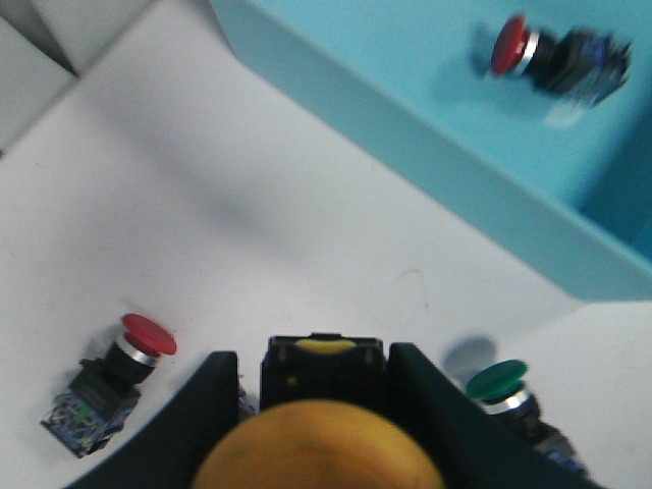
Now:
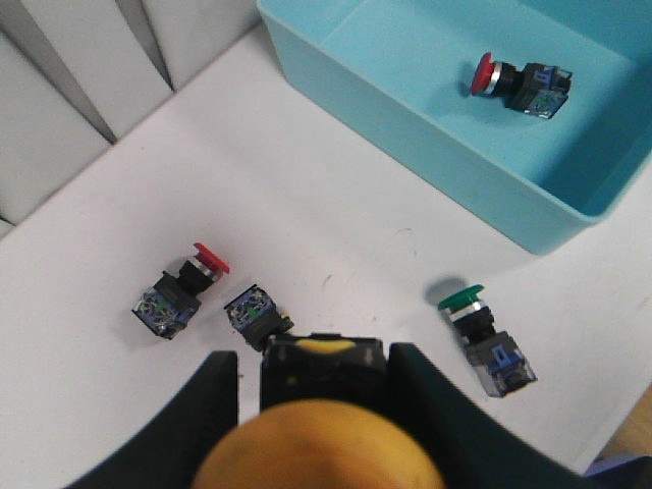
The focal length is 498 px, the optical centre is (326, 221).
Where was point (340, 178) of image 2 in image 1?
[321, 200]
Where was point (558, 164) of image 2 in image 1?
[608, 172]
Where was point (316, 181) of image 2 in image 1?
[288, 206]
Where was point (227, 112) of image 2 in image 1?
[155, 107]
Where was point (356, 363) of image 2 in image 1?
on the gripper
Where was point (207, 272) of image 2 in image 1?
[143, 359]
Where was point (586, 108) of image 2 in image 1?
[640, 91]
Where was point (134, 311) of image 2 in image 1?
[46, 423]
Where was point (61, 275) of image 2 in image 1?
out of view
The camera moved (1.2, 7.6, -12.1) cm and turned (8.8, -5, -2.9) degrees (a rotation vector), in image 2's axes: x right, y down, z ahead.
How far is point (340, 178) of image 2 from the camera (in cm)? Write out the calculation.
Match in image 1: (321, 200)
Lens distortion: small
With the camera's turn undone = (321, 200) rotated by (-8.8, 5, 2.9) degrees = (364, 278)
Shift in y = 278 - 178 = 100 px
Pixels from centre = 278 - 221 = 57 px
Depth = (focal length * move down - pixels from centre * move ahead) / shift = (498 * 7.6 - 57 * (-12.1)) / 100 = (3784.8 - (-689.7)) / 100 = 4474.5 / 100 = 44.7 cm
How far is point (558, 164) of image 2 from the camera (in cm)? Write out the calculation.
Match in image 1: (608, 172)
Lens distortion: small
With the camera's turn undone = (608, 172) rotated by (-8.8, 5, 2.9) degrees = (668, 264)
Shift in x = 668 - 558 = 110 px
Pixels from centre = 668 - 326 = 342 px
Depth = (focal length * move right - pixels from centre * move ahead) / shift = (498 * 1.2 - 342 * (-12.1)) / 110 = (597.6 - (-4138.2)) / 110 = 4735.8 / 110 = 43.1 cm
